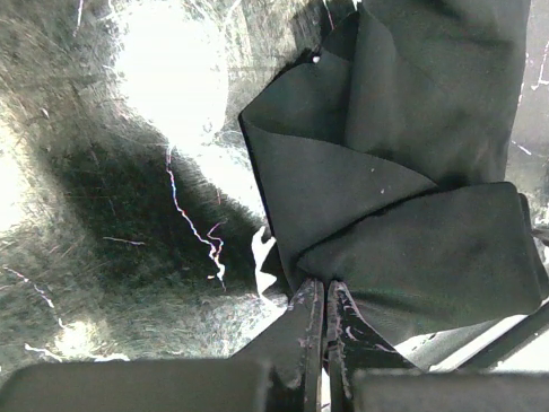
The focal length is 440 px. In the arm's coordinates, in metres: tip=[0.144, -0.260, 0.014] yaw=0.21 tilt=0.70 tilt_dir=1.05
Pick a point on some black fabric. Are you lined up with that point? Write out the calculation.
Black fabric: pixel (378, 142)
Going straight down, the gripper lands at: (320, 282)
Offset right in the image ≈ 0.020 m
Offset up in the image ≈ 0.047 m
Image right, in the arm's axes = (cos(yaw), sin(yaw)) = (cos(0.21), sin(0.21)) = (0.978, 0.208)
Image up, in the arm's axes = (-sin(yaw), cos(yaw)) = (-0.208, 0.978)
Move = offset right × image right + offset up × image up = 0.020 × (0.978, 0.208) + 0.047 × (-0.208, 0.978) = (0.010, 0.050) m
Target = tip + move = (0.144, -0.260) + (0.010, 0.050) = (0.154, -0.210) m
Distance to move = √(0.010² + 0.050²) = 0.051 m
Lined up (within 0.02 m)? 0.051 ≥ 0.02, so no
